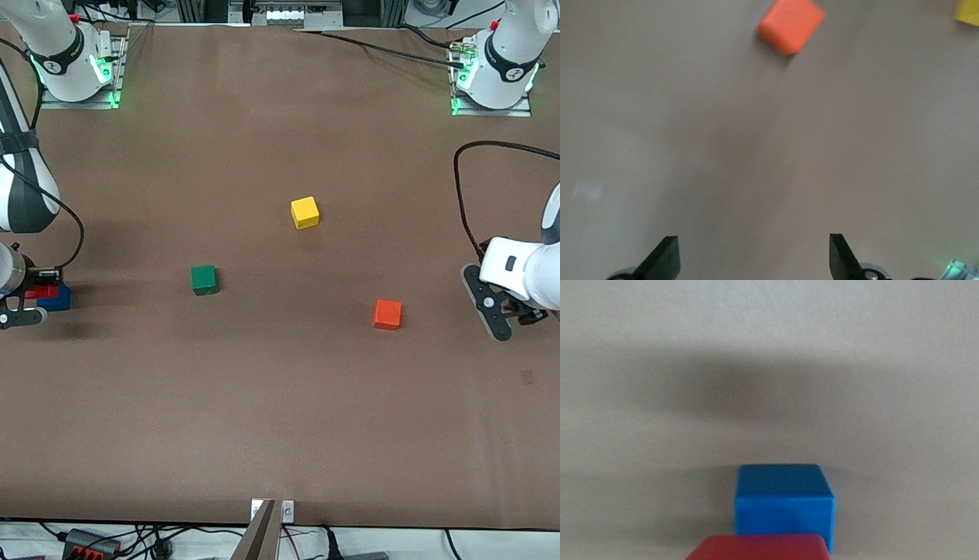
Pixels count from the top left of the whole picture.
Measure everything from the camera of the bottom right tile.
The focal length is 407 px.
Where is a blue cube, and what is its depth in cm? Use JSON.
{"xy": [785, 503], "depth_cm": 19.8}
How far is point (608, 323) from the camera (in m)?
0.206
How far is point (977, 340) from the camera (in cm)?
22.4
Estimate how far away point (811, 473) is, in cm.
22.8
